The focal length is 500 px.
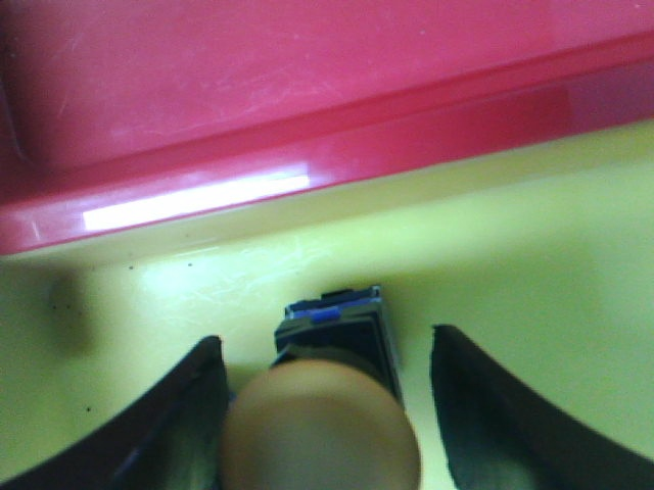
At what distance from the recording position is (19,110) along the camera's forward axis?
0.17 m

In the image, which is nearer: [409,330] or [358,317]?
[358,317]

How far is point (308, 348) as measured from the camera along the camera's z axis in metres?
0.13

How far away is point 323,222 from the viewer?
165 millimetres

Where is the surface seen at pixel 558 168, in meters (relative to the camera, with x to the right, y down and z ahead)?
(0.071, -0.019, 0.154)

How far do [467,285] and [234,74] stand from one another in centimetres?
10.2

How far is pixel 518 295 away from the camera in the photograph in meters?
0.16

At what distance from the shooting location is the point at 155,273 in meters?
0.17

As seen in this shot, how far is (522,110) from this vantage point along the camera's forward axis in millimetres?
126

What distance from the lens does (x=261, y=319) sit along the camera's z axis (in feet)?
0.57

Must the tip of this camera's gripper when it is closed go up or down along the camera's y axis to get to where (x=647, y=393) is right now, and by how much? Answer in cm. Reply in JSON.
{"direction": "down", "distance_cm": 1.9}

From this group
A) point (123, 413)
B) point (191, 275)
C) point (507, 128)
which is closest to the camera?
point (123, 413)

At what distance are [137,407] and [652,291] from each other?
0.496 ft

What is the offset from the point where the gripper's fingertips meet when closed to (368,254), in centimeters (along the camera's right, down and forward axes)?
(1.2, -2.5, 4.9)

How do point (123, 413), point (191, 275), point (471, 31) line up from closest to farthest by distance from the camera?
1. point (123, 413)
2. point (471, 31)
3. point (191, 275)

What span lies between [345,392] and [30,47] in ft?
0.52

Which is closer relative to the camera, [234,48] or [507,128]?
[507,128]

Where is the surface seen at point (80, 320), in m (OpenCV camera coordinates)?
(-0.087, 0.031, 0.181)

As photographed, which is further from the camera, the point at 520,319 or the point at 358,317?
the point at 520,319

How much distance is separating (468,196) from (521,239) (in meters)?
0.02

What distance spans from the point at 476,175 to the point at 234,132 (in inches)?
3.07

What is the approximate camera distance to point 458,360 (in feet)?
0.31

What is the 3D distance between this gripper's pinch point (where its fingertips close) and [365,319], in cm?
2.1

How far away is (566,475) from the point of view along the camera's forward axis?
6.1cm

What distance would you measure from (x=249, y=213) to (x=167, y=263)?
1.55 inches

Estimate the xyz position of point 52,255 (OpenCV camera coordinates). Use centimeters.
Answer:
(-8.2, 0.7, 15.4)

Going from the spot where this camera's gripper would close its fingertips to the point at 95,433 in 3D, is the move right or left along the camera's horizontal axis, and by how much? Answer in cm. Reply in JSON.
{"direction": "left", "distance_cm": 3.7}
